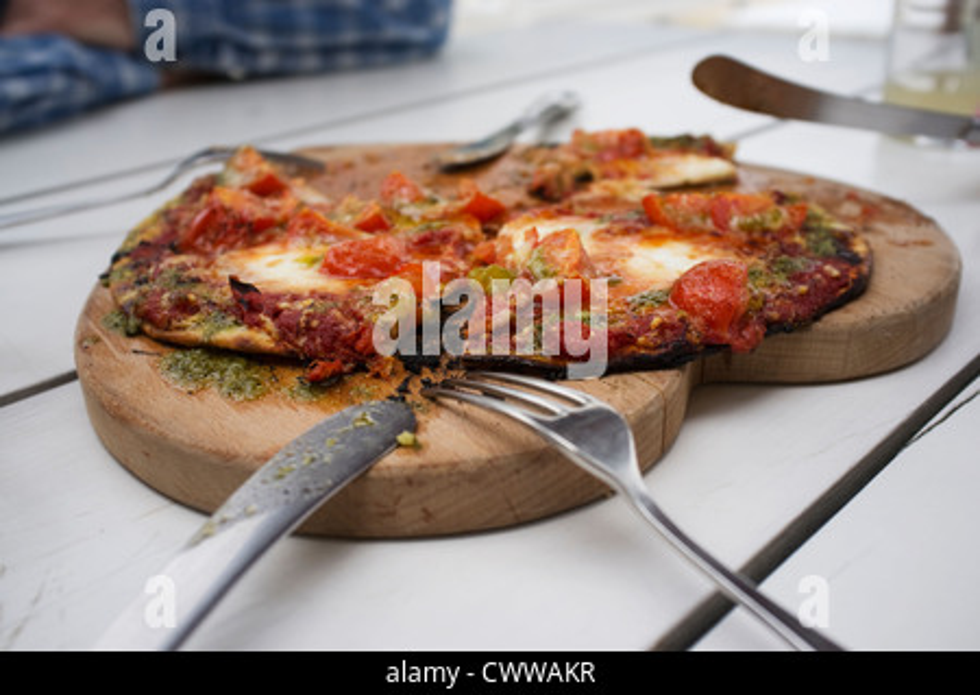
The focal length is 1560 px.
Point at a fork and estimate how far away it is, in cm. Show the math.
Location: (615, 469)
Edges: (471, 373), (837, 648)
Size in pixels = √((837 - 471)² + (648 - 373)²) = 458 px
Actual size ≈ 12.3 cm
Distance = focal length × actual size / size in pixels = 1560 × 12.3 / 458 = 41.9 cm
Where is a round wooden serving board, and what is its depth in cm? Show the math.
Location: (482, 441)
Edges: (116, 454), (952, 303)
Size in pixels = √((952 - 116)² + (454 - 303)²) = 850 px
Actual size ≈ 24.6 cm
Distance = focal length × actual size / size in pixels = 1560 × 24.6 / 850 = 45.1 cm
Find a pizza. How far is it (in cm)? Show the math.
Location: (488, 260)
Edges: (103, 279), (867, 253)
Size in pixels = √((867 - 103)² + (279 - 253)²) = 764 px
Actual size ≈ 25.6 cm
Distance = focal length × actual size / size in pixels = 1560 × 25.6 / 764 = 52.3 cm
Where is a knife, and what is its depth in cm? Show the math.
Location: (255, 523)
Edges: (96, 650), (399, 401)
Size in pixels = √((399 - 96)² + (650 - 401)²) = 392 px
Actual size ≈ 9.9 cm
Distance = focal length × actual size / size in pixels = 1560 × 9.9 / 392 = 39.4 cm
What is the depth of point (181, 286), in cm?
51.1
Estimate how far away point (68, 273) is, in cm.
62.7
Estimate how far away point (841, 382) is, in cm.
50.4
